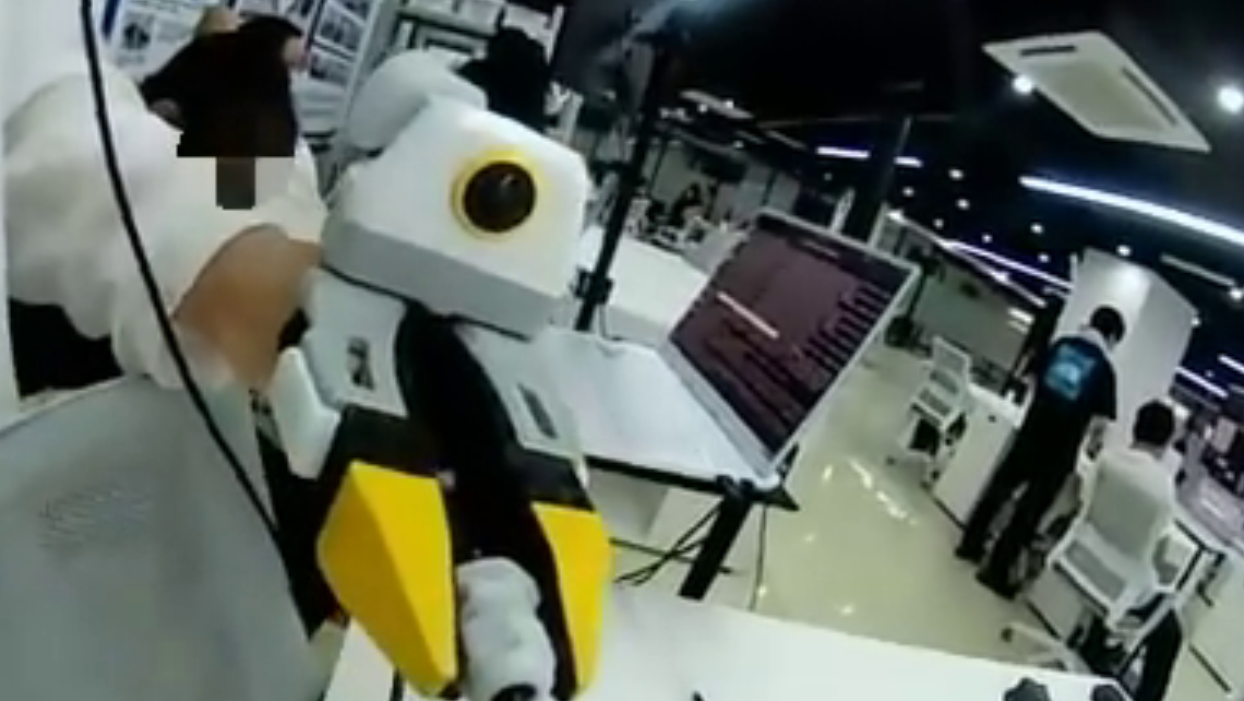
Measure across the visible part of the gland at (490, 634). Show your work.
True size ≈ 1.7 cm
Edge pixels: (459, 637), (544, 631)
Apparent size = sqrt((544 - 459)^2 + (637 - 631)^2) = 85 px
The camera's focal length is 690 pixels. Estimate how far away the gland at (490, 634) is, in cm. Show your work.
Distance from the camera = focal length * true size / apparent size = 690 * 1.7 / 85 = 13.8 cm
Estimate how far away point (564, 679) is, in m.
0.131
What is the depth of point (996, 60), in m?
2.601
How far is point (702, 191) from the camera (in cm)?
464.6
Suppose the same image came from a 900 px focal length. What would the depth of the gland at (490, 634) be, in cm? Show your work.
Distance from the camera = focal length * true size / apparent size = 900 * 1.7 / 85 = 18.0 cm
